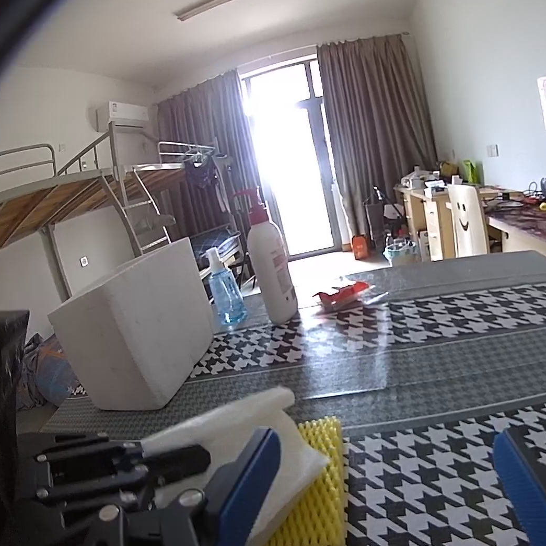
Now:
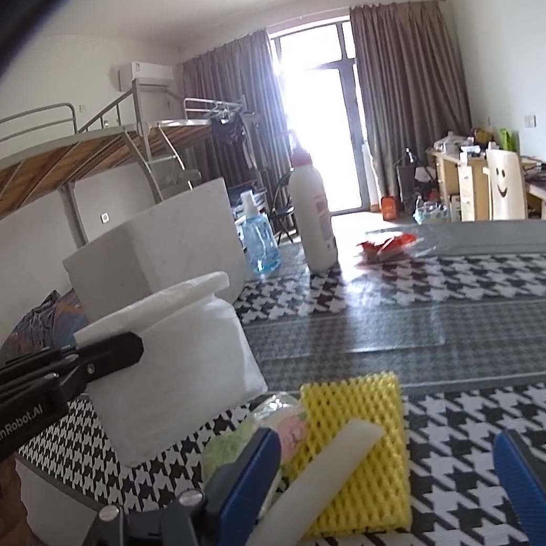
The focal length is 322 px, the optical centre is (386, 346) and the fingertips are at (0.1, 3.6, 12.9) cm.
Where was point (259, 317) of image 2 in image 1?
[226, 368]
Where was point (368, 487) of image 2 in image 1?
[310, 516]
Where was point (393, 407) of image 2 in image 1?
[333, 448]
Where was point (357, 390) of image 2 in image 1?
[304, 434]
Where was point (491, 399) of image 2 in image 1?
[424, 436]
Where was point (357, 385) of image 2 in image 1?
[304, 430]
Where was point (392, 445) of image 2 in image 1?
[331, 480]
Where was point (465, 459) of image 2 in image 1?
[396, 490]
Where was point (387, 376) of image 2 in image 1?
[330, 420]
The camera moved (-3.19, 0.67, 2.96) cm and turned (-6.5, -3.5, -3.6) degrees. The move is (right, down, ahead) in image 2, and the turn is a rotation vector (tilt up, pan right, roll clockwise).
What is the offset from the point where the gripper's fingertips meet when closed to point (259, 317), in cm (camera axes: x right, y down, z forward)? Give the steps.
In image 1: (226, 368)
Lens distortion: too large to triangulate
Estimated depth ≈ 34.1 cm
Right of the camera ≈ -14.3 cm
Down from the camera ≈ -3.3 cm
From the fingertips = (right, down, depth) − fingertips = (-14.3, -3.3, 34.1) − (0.1, 3.6, 12.9) = (-14.4, -6.9, 21.2) cm
Between the fingers? no
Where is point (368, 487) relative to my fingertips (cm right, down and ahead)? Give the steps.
In image 1: (310, 516)
Lens distortion: too large to triangulate
Estimated depth ≈ 15.4 cm
Right of the camera ≈ -0.9 cm
Down from the camera ≈ 7.2 cm
From the fingertips = (right, down, depth) − fingertips = (-0.9, 7.2, 15.4) − (0.1, 3.6, 12.9) = (-1.0, 3.6, 2.5) cm
Between the fingers? no
